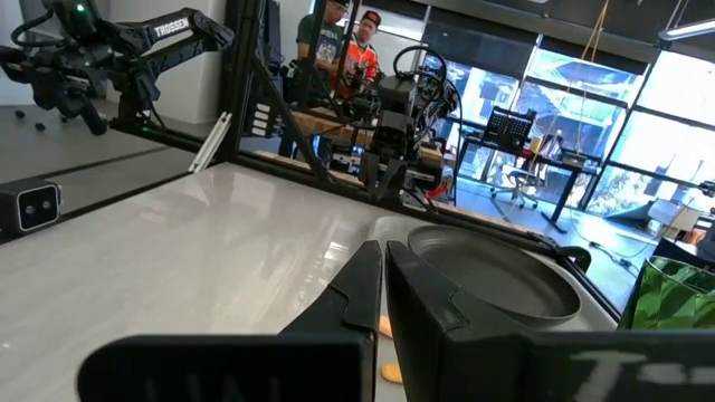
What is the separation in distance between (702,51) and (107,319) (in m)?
6.187

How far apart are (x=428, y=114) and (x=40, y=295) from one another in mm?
594

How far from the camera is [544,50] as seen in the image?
4593 millimetres

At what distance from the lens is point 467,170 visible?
192.23 inches

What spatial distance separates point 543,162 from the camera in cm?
466.5

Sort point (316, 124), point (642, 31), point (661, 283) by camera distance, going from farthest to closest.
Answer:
point (642, 31) > point (316, 124) > point (661, 283)

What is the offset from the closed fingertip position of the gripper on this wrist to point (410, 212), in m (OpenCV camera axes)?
(0.108, 0.004, 0.671)

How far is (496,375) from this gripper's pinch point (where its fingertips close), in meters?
0.068

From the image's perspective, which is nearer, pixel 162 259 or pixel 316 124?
pixel 162 259

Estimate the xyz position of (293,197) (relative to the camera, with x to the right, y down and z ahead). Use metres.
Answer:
(-0.121, -0.010, 0.712)

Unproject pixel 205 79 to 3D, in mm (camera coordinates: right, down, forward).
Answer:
(-1901, -1548, 4568)

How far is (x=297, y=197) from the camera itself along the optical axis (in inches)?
28.24

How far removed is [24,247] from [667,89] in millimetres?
6042

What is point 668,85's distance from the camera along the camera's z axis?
4438mm

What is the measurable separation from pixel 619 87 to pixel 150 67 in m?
5.472

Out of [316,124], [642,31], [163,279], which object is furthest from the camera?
[642,31]

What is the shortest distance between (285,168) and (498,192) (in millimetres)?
4559

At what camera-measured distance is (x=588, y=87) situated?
4601 millimetres

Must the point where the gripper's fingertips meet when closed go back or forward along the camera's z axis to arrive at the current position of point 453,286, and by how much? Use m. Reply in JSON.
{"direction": "back", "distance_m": 0.033}

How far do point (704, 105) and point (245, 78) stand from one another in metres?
5.845

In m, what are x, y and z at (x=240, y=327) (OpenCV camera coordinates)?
(-0.108, 0.118, 0.340)

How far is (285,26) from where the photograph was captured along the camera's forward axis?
135.33 inches

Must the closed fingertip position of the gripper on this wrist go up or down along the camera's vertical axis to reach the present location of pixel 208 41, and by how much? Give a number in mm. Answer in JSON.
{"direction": "up", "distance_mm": 369}

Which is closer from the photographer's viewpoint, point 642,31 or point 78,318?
point 78,318

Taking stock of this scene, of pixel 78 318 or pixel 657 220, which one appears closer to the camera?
pixel 78 318

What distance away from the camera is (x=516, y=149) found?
457.9cm

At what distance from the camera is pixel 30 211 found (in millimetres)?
382
